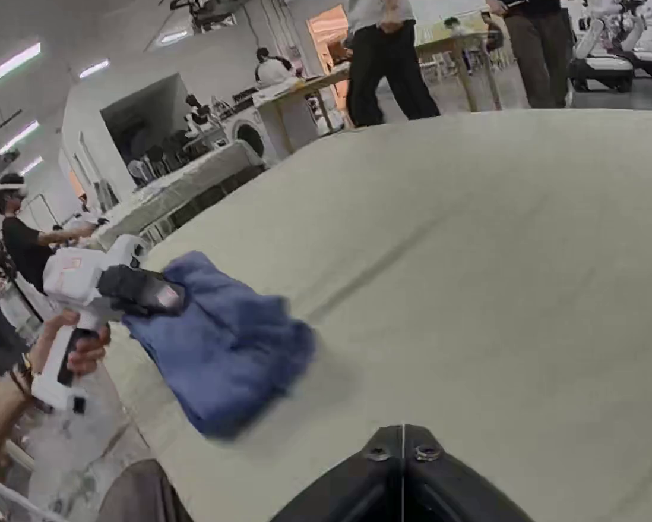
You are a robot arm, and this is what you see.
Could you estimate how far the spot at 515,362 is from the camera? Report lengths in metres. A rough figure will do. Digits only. 0.22
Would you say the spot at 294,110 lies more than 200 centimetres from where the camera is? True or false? True.
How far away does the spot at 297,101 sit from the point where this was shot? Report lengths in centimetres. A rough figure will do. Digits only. 280
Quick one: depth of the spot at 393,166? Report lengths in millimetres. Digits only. 727
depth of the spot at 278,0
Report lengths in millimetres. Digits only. 6466
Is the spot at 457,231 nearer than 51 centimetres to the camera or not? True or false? True.
